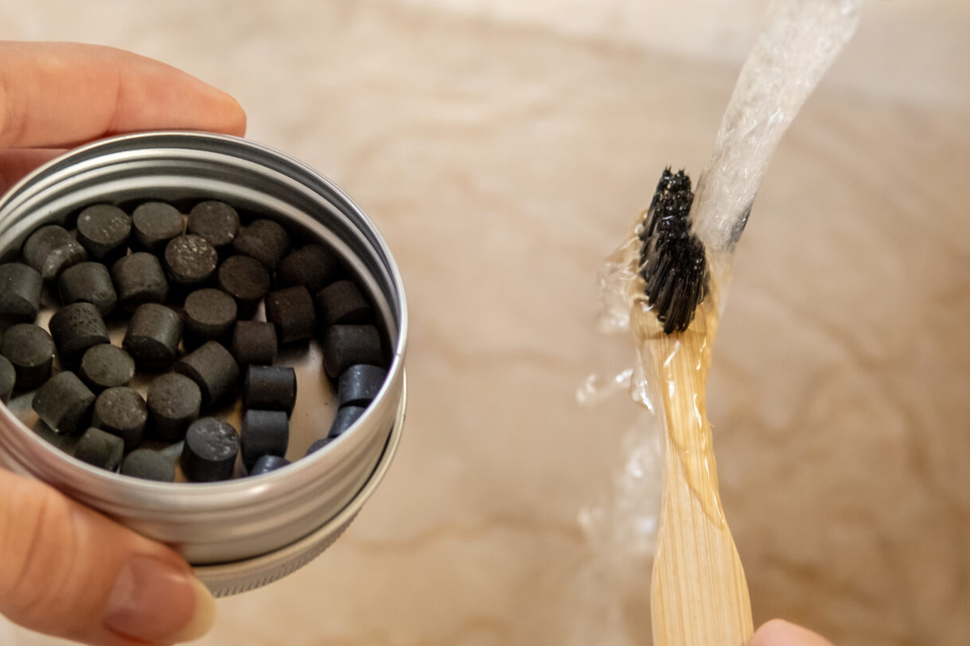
Q: Can you tell how far the bamboo toothbrush @ column 690, row 530 is from the camera? Answer in inches.
A: 12.7
